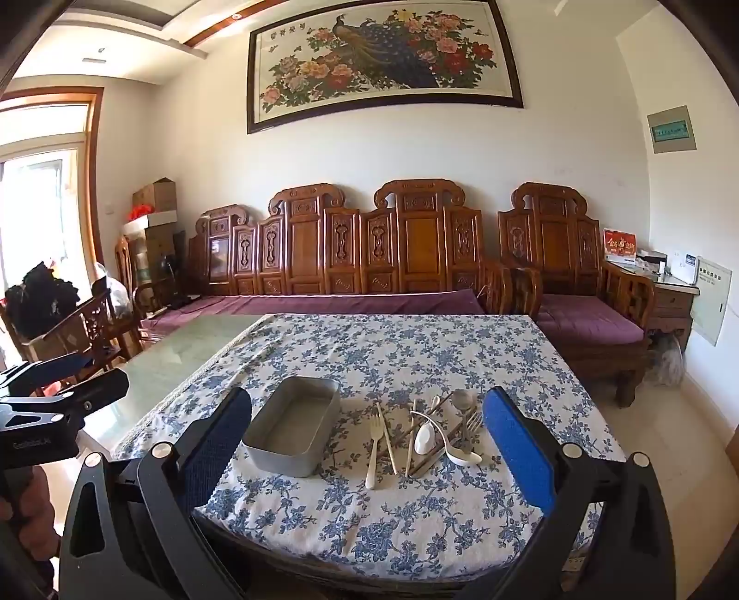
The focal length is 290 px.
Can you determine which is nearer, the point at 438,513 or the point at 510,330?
the point at 438,513

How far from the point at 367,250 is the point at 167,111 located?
2.358m

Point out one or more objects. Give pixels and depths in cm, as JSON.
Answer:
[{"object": "outlying cream fork", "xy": [374, 449], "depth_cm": 42.5}]

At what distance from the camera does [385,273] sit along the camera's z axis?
5.287 ft

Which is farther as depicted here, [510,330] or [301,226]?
[301,226]

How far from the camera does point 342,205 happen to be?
162.5cm

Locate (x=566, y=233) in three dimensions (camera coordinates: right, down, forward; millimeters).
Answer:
(1165, -461, 1333)

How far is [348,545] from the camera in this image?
268mm

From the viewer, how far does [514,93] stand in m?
1.162

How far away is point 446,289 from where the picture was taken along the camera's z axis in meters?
1.551

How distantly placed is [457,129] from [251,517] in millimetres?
1851

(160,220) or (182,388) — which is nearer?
(182,388)

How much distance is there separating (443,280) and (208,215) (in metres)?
1.741

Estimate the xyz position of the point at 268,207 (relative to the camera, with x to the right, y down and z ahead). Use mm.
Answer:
(-672, -702, 1747)

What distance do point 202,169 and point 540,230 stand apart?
7.874 feet

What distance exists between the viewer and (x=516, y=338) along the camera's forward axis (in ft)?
2.463

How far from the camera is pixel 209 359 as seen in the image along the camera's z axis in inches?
29.38

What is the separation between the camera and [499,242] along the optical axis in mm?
1455
